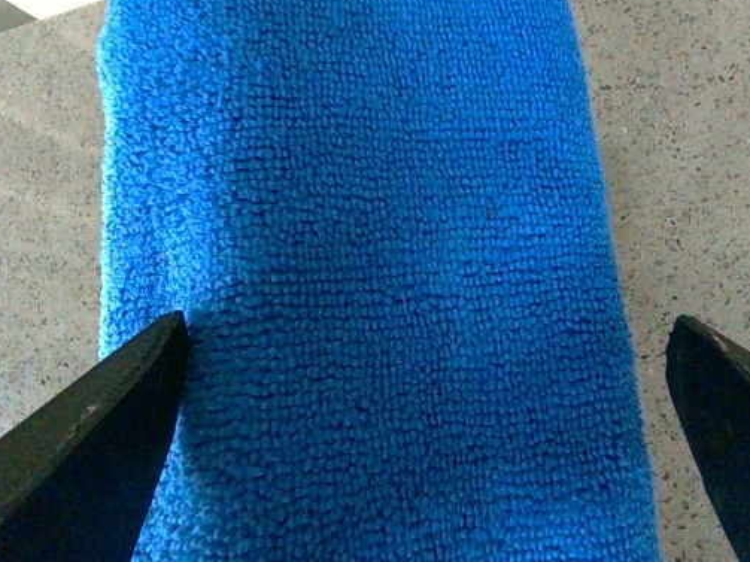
[INFO] sideways and up-down end effector shift to the towel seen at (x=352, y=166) (mm): left 11 / up 23
